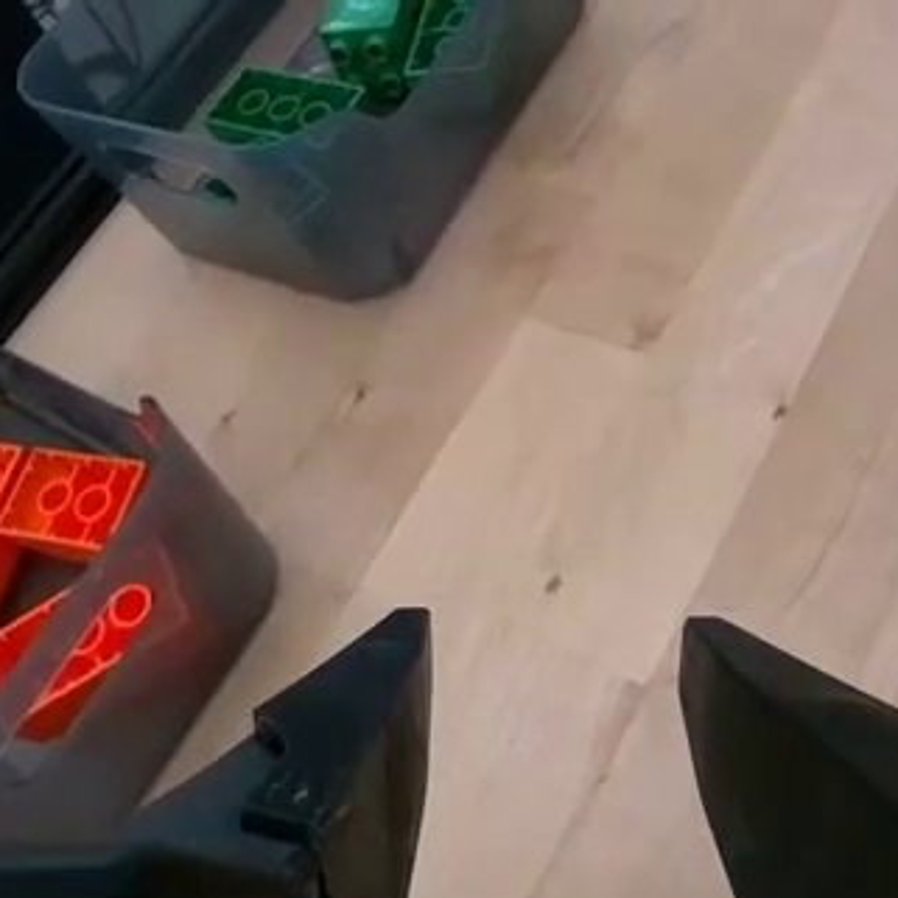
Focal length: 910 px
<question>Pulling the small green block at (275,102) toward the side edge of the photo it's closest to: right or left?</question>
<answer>Left</answer>
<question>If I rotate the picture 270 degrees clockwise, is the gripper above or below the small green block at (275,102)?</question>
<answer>Above</answer>
